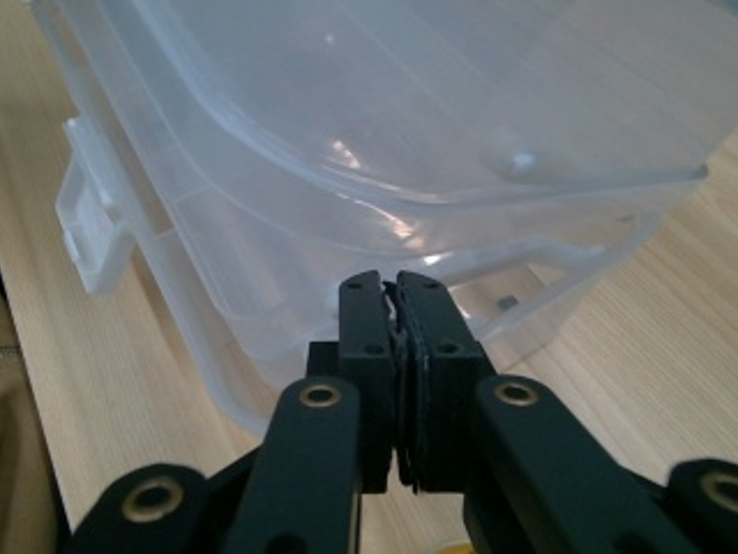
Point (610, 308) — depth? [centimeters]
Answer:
28.7 centimeters
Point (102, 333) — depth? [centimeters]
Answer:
27.8 centimeters
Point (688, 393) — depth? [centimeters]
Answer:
26.1 centimeters
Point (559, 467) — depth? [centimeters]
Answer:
5.4 centimeters
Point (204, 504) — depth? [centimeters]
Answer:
5.1 centimeters
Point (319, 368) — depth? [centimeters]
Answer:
8.9 centimeters
